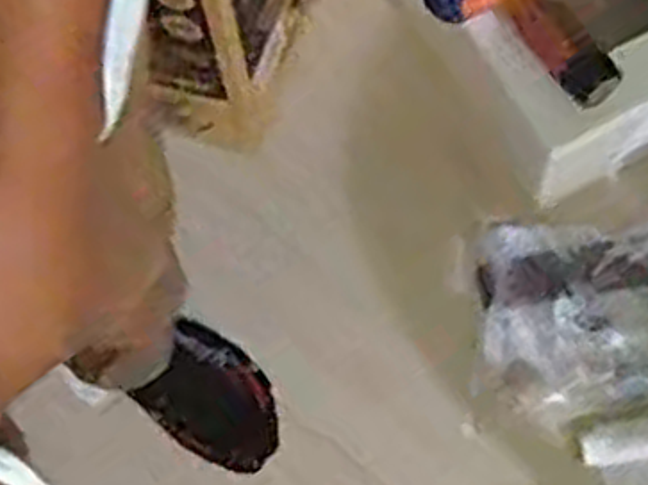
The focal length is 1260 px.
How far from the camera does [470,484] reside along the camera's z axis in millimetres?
1211

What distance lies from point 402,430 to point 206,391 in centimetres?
19.9

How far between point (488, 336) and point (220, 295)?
27.5cm

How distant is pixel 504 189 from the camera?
49.70 inches

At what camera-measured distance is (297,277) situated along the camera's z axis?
51.00 inches

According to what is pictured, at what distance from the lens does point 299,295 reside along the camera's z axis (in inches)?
50.86

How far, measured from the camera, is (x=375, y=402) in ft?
4.109

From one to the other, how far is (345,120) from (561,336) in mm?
316

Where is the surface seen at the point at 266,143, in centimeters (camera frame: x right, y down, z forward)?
(-5.8, -10.2, 132.2)

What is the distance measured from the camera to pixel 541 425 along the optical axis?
121.1 cm

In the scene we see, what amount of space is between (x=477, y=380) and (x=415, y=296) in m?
0.108

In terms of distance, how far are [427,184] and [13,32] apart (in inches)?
33.49

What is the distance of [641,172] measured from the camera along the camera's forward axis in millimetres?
1237

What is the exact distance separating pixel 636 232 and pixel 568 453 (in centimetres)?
23.0

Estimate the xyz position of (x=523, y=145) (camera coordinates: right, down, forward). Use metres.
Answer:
(0.198, -0.096, 1.248)

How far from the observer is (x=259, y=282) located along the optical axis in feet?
4.255

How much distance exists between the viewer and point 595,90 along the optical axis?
3.871 feet

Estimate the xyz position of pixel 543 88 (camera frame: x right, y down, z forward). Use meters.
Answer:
(0.216, -0.152, 1.243)
